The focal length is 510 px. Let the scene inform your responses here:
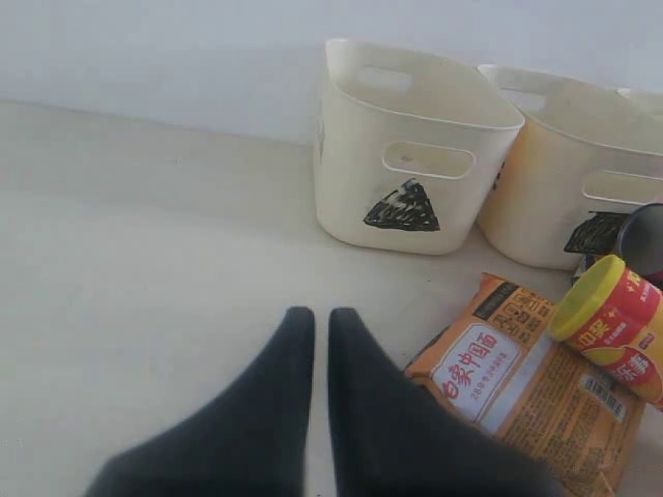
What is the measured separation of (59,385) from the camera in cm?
30.6

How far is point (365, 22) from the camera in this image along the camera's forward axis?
59.9 centimetres

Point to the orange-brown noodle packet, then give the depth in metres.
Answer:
(523, 383), 0.334 metres

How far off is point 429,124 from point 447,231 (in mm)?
119

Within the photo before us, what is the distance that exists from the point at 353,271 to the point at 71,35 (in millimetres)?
439

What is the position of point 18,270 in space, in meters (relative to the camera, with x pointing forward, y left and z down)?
(0.382, 0.231, 0.034)

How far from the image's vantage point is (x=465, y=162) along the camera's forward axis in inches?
17.63

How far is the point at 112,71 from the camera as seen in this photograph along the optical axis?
623 millimetres

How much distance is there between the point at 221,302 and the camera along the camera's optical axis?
0.39 m

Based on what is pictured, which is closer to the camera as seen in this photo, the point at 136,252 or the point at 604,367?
the point at 604,367

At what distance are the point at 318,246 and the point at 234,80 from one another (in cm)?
27.1

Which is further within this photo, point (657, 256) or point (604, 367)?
point (657, 256)

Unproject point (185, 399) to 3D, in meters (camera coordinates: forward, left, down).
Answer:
(0.314, 0.088, 0.107)

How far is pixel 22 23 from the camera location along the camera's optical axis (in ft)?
1.94

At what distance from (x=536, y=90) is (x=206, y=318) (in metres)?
0.51

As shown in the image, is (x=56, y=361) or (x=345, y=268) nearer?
(x=56, y=361)

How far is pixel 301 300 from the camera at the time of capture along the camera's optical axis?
411mm

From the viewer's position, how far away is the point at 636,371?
0.33 meters
